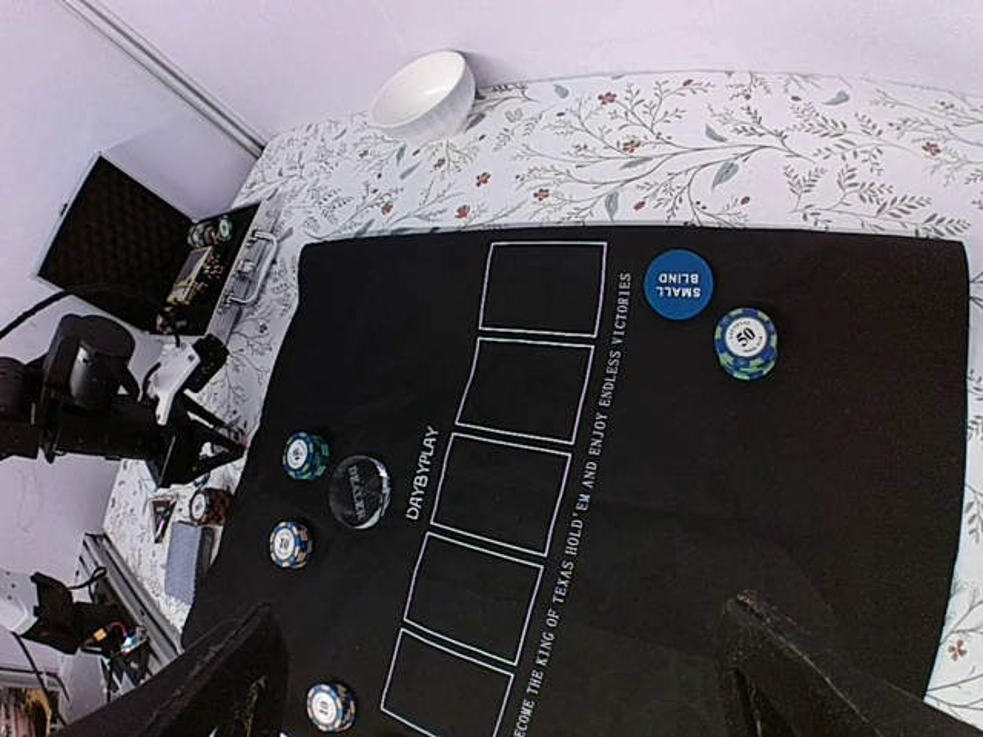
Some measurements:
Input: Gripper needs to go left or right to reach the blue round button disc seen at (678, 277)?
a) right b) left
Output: a) right
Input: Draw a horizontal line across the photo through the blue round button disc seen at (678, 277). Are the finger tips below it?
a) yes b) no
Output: a) yes
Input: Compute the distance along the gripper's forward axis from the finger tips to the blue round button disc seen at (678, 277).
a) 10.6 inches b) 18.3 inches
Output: a) 10.6 inches
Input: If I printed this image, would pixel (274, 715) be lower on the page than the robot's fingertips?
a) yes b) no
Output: a) yes
